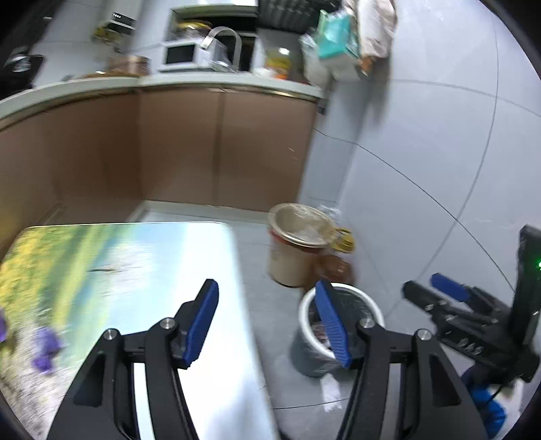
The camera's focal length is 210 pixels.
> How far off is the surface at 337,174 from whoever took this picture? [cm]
86.9 cm
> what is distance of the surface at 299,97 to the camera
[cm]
81.5 cm
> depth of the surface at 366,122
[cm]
68.4 cm
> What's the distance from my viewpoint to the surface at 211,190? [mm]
1086 mm
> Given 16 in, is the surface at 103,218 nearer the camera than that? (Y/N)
N
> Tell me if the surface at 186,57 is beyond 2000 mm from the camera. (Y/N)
N
